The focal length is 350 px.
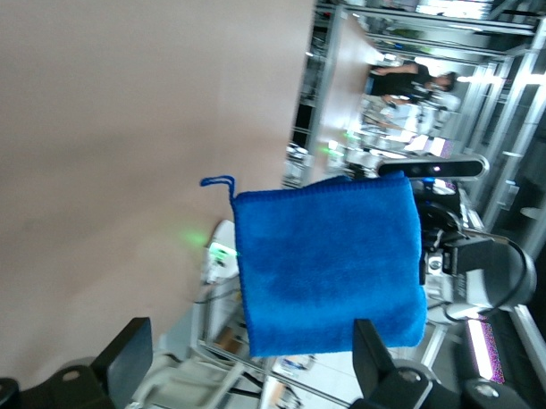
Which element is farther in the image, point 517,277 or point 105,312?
point 105,312

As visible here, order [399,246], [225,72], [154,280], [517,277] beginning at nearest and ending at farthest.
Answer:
[399,246] → [517,277] → [154,280] → [225,72]

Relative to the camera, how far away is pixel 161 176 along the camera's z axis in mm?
790

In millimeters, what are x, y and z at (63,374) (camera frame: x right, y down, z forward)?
(-64, 52, 105)

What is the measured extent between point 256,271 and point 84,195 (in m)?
0.49

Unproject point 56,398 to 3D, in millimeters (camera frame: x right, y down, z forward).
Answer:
(-61, 55, 96)

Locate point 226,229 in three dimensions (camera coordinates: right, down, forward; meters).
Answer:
(-0.155, 0.085, 1.159)

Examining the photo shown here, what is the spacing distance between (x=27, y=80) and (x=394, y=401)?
557 millimetres

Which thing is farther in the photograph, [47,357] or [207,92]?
[207,92]

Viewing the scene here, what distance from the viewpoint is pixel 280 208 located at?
0.23 meters

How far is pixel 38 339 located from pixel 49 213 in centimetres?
22.8

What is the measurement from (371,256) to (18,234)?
52.0cm

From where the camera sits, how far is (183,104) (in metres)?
0.80

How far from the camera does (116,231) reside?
699mm

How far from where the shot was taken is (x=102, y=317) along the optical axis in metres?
0.73

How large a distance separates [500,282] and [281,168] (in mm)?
1392

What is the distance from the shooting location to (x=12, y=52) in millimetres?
435

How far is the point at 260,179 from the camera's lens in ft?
4.72

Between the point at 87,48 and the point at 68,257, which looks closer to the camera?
the point at 87,48

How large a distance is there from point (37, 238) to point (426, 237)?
21.75 inches

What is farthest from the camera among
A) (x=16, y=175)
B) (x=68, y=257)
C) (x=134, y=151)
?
(x=134, y=151)

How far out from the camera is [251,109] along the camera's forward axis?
1161mm

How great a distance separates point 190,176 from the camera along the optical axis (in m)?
0.91
